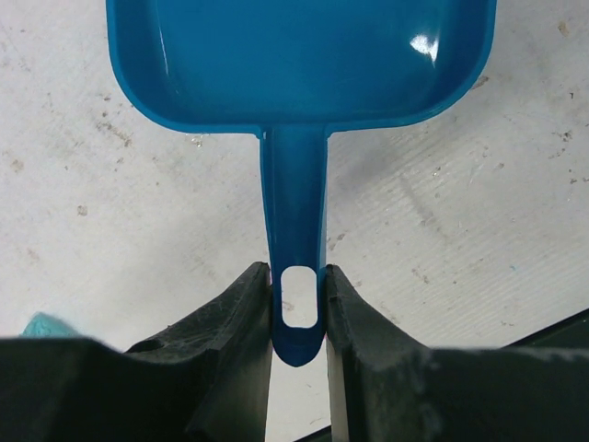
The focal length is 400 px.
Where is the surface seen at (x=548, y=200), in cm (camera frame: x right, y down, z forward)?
(13.9, -1.1, 21.2)

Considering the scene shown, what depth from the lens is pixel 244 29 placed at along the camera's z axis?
134mm

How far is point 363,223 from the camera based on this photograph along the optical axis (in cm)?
23.5

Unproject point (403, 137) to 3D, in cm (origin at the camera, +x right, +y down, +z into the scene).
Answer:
(5.8, -4.4, 21.1)

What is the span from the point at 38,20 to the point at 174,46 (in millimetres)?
131

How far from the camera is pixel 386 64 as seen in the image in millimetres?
131

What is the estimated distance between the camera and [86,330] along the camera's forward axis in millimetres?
306

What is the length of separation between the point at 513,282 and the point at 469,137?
96 millimetres

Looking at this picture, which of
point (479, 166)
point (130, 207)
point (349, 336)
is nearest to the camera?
point (349, 336)

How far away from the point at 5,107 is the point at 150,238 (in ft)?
0.364

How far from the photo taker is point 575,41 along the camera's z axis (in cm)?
18.0

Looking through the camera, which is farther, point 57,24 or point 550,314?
point 550,314

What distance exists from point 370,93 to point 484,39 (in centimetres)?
3.8

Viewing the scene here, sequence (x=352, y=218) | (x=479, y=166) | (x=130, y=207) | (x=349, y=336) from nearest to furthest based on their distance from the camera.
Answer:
(x=349, y=336), (x=479, y=166), (x=352, y=218), (x=130, y=207)

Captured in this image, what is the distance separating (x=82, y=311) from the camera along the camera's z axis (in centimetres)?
29.8

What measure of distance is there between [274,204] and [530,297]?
19.5cm

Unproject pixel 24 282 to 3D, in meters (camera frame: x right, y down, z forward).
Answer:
(-0.196, 0.045, 0.295)

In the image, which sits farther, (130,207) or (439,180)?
(130,207)

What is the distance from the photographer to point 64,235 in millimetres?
272

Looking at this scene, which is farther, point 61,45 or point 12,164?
point 12,164

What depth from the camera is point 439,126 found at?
0.674 ft

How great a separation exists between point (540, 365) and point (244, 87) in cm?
12.6

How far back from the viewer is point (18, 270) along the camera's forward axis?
0.955 feet
